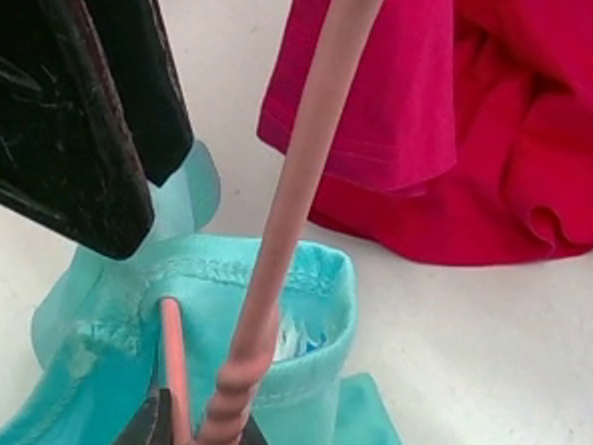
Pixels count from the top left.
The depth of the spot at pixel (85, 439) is 0.20 metres.
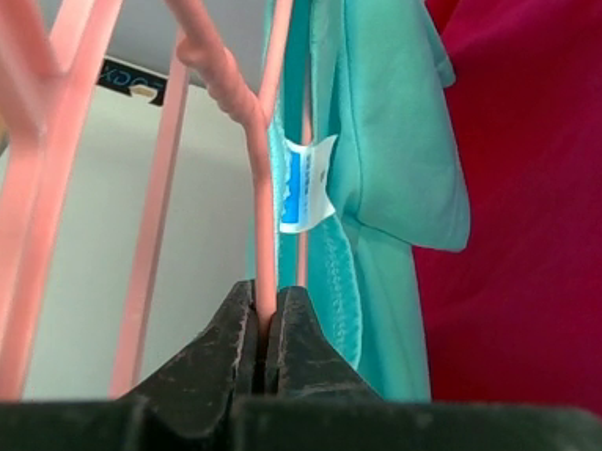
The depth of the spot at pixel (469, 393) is 0.32 metres.
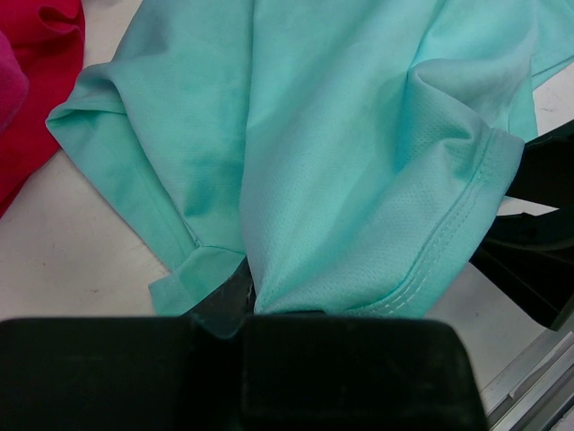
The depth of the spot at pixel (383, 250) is 0.11 metres.
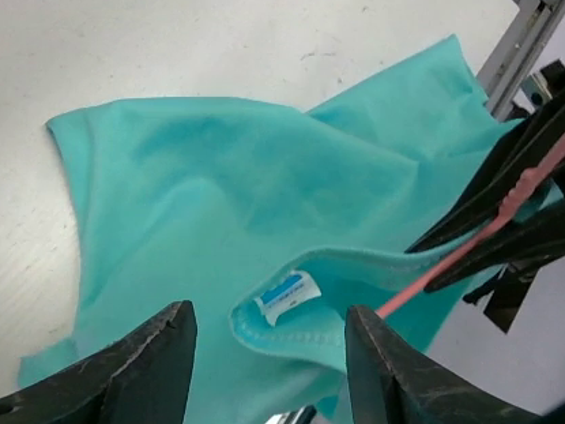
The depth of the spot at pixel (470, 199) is 0.20 metres.
